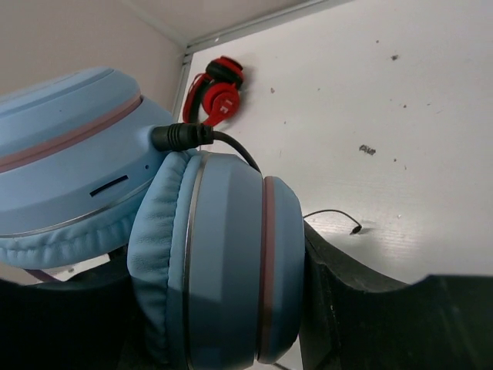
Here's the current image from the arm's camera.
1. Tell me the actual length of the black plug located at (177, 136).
2.3 cm.
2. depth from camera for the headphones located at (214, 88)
66.5 cm.
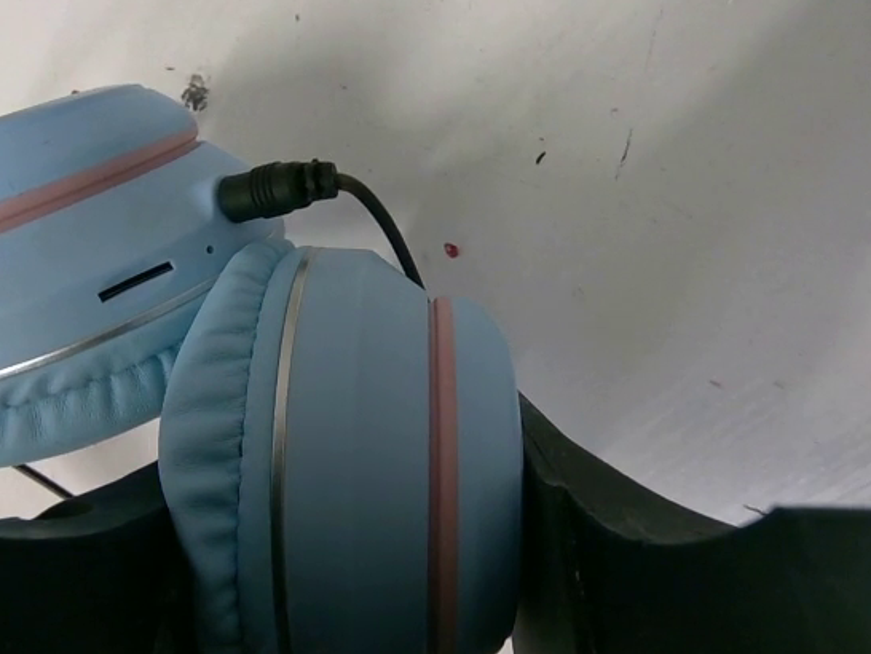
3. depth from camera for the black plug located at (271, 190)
11.4 cm.
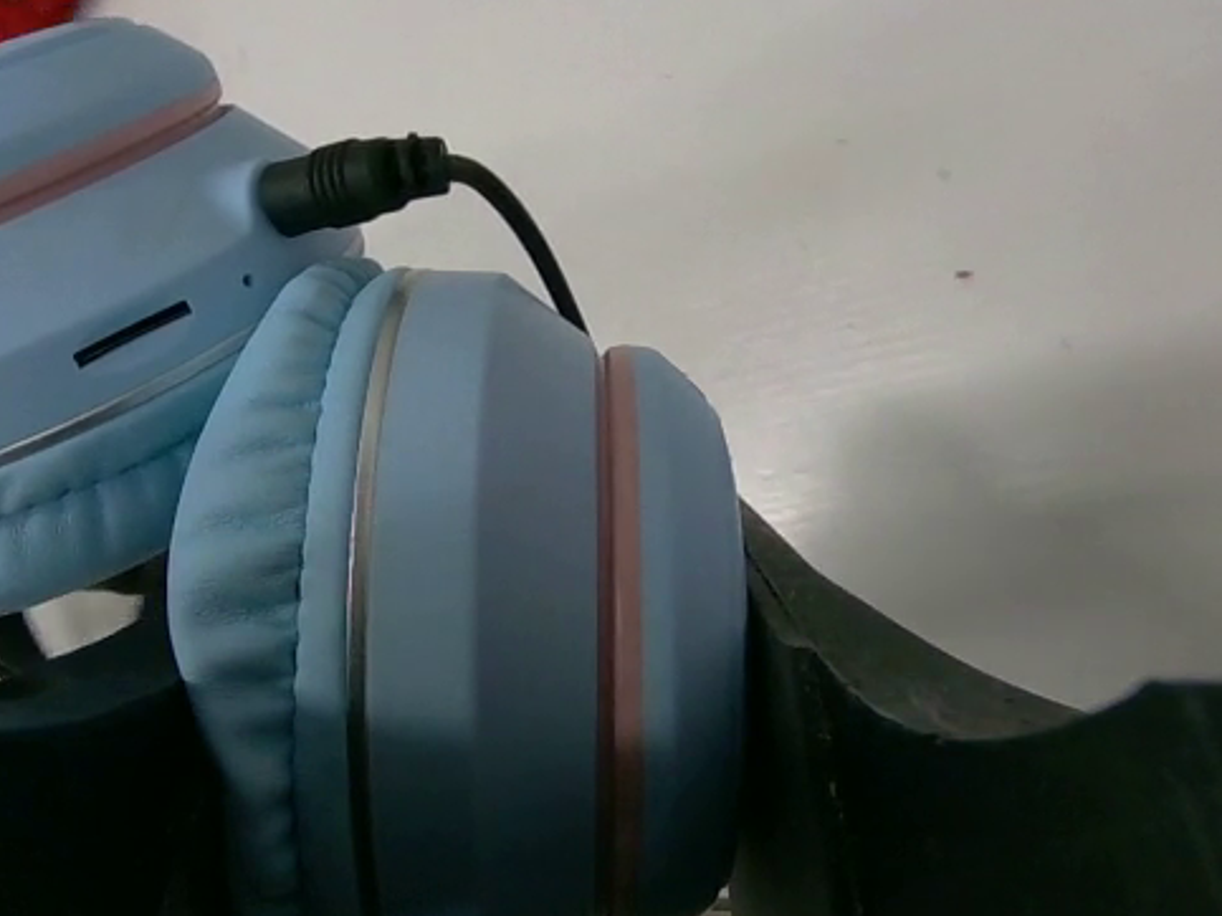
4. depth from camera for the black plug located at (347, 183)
11.3 cm.
